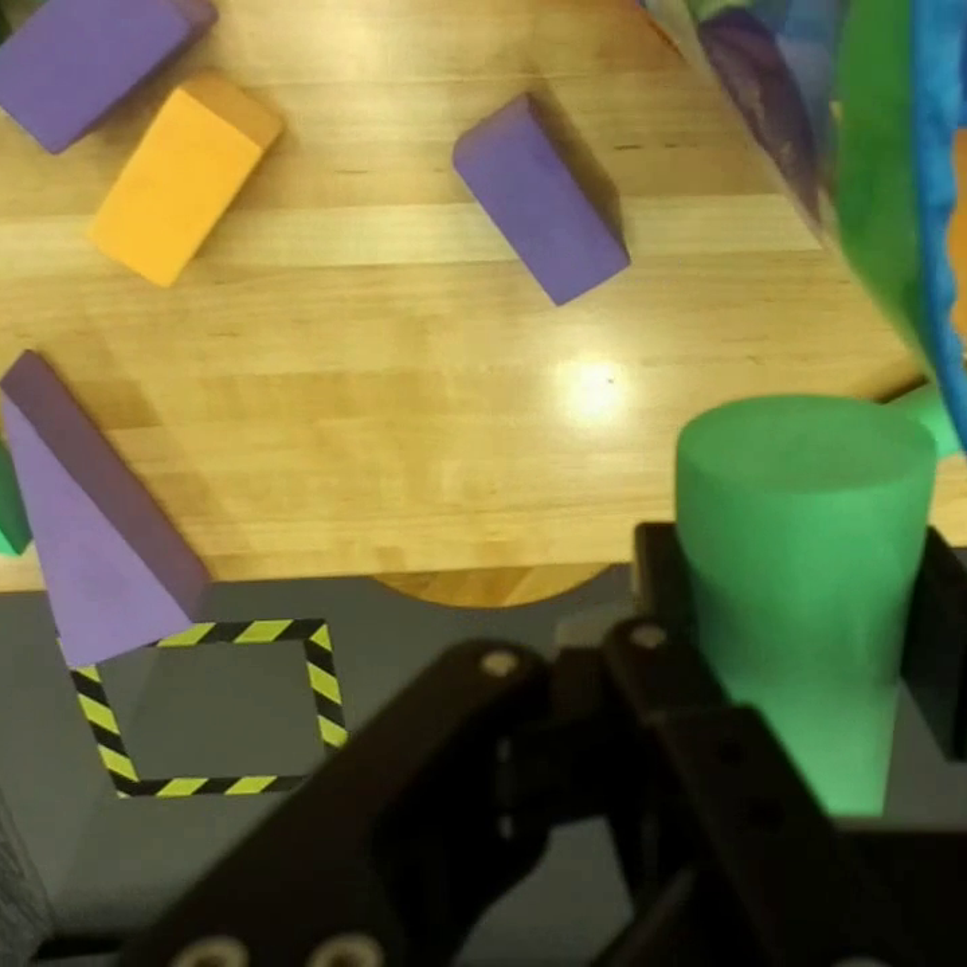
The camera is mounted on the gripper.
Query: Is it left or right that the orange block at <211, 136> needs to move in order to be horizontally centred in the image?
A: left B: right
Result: B
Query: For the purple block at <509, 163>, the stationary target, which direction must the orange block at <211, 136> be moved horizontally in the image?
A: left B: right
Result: B
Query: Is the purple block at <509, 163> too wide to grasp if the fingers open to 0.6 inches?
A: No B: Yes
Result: B
